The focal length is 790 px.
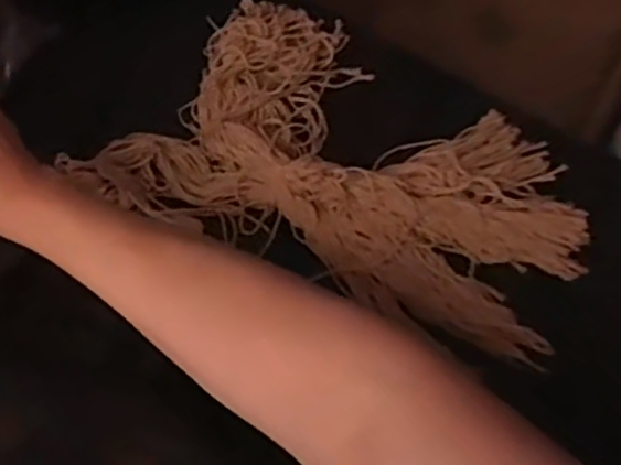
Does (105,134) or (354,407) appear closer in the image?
(354,407)

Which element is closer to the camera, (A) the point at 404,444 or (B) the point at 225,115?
(A) the point at 404,444

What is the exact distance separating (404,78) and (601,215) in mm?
184

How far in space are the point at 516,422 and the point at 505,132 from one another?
1.018 feet

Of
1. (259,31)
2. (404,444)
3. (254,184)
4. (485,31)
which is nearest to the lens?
(404,444)

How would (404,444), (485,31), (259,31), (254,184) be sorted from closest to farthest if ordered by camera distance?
(404,444), (254,184), (259,31), (485,31)

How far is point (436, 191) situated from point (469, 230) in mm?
36

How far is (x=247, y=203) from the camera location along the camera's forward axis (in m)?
0.543

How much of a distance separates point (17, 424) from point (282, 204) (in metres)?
0.221

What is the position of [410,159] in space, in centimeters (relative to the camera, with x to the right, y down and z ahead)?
(6.7, -5.2, 57.9)

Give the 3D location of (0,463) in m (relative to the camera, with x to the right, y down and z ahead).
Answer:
(-0.172, 0.129, 0.416)

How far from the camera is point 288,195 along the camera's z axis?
1.738 ft

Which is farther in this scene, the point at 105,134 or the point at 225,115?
the point at 105,134

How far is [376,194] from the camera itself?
0.535 m

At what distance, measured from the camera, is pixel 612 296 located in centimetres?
70.8

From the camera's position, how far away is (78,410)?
441 millimetres

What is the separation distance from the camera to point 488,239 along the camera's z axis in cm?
54.1

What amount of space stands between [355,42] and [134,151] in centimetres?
24.5

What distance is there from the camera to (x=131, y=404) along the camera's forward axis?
1.468 feet

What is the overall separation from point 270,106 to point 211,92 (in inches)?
1.84

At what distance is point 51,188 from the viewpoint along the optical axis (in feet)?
1.353

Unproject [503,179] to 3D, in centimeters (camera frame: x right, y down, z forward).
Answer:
(12.6, -3.6, 56.7)

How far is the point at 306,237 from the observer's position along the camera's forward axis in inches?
21.03
